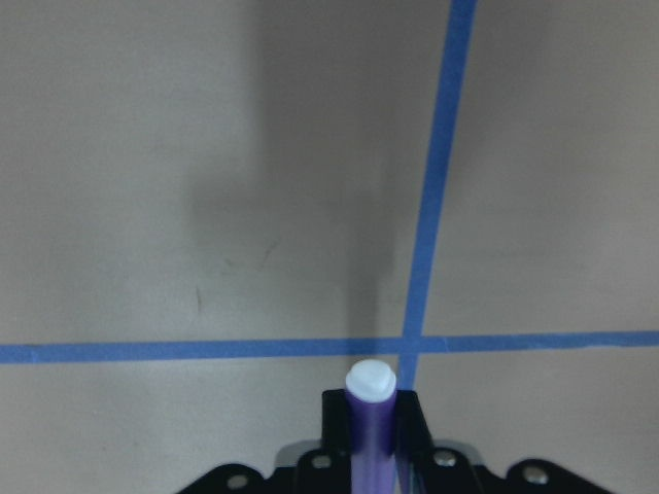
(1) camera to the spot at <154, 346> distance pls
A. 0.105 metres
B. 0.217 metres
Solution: B. 0.217 metres
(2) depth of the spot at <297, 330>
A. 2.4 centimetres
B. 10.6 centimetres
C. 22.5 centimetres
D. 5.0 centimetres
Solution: C. 22.5 centimetres
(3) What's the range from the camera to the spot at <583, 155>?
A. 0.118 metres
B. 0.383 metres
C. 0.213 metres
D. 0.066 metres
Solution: C. 0.213 metres
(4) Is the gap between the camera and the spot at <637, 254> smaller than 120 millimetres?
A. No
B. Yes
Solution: A. No
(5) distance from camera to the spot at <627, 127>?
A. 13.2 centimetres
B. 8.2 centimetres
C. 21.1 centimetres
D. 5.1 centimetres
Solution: C. 21.1 centimetres
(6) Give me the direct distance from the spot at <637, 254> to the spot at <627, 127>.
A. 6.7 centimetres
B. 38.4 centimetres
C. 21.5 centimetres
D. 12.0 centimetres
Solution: A. 6.7 centimetres
